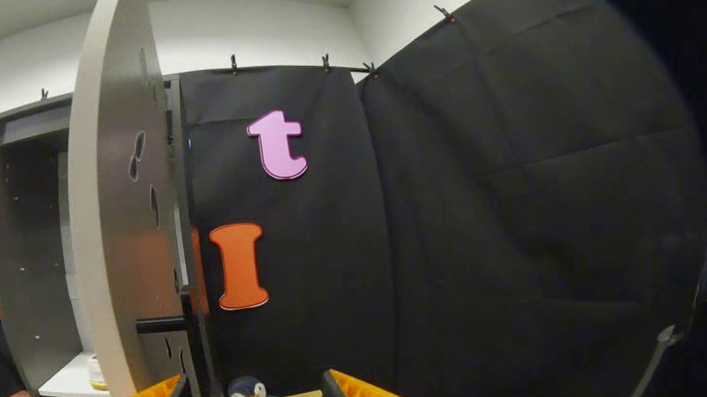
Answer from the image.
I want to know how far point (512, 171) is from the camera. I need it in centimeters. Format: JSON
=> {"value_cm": 81.0}
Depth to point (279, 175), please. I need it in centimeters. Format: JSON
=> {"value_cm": 106.7}
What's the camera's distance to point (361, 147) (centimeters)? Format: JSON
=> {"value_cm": 121.6}
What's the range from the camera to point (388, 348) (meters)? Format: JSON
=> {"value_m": 1.090}
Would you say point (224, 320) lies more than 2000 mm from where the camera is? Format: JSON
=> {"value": false}
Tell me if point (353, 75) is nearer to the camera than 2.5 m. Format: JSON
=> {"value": true}
